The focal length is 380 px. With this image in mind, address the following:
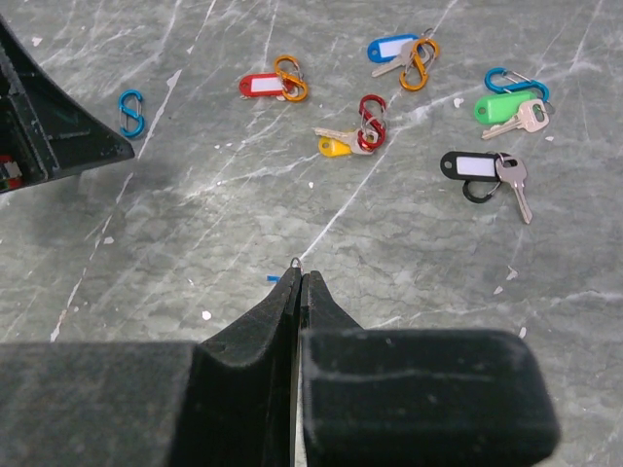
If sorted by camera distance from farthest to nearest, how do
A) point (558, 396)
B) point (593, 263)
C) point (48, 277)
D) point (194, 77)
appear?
point (194, 77), point (48, 277), point (593, 263), point (558, 396)

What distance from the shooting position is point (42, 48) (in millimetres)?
402

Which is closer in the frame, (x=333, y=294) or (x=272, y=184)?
(x=333, y=294)

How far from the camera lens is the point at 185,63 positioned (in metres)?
0.37

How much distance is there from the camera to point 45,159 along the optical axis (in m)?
0.23

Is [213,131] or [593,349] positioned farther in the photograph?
[213,131]

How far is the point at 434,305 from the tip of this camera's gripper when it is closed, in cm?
15.4

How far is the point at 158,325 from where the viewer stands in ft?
0.97

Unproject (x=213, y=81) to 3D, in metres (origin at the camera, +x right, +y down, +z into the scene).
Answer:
(-0.099, -0.141, 0.359)

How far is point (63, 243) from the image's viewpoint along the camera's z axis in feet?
1.07

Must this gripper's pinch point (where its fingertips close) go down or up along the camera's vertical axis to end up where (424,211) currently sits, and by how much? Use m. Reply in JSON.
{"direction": "up", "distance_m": 0.032}

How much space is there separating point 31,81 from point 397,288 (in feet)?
0.91

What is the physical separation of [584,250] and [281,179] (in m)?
0.23

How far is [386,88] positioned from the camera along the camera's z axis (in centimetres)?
33.1

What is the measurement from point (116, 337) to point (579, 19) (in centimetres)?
46.7

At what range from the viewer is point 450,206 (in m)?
0.29

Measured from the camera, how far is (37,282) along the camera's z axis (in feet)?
1.05

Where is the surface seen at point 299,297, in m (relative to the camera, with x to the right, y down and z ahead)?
(-0.006, 0.020, 0.115)

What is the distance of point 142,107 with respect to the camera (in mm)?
360

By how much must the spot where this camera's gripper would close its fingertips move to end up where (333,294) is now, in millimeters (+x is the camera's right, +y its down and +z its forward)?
(14, 30, 135)

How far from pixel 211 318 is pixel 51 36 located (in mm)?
362

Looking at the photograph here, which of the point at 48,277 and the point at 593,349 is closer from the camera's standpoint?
the point at 593,349

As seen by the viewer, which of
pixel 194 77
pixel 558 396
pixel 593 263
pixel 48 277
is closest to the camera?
pixel 558 396

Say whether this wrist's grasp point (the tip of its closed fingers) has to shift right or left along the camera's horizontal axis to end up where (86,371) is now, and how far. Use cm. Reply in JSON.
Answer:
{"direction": "left", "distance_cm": 1.7}

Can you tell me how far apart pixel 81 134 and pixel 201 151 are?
0.314 feet

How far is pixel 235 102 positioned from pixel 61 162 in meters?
0.15

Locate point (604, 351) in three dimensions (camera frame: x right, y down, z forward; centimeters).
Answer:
(18.9, 8.0, 24.9)
